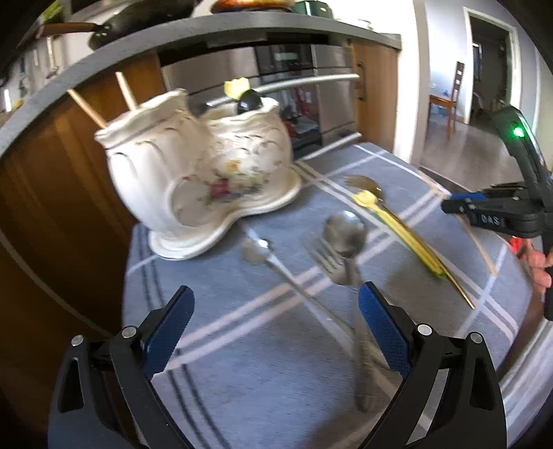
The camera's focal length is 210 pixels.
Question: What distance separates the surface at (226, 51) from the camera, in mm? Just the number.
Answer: 310

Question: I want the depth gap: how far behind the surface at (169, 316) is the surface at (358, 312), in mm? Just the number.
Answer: 67

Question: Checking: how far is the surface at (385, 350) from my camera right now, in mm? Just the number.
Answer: 72

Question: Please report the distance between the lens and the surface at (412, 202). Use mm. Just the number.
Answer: 221

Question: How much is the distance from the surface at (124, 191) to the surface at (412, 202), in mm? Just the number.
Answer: 299

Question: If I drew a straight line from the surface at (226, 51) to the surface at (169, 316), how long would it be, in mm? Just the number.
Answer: 460

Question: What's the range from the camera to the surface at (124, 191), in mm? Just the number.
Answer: 136

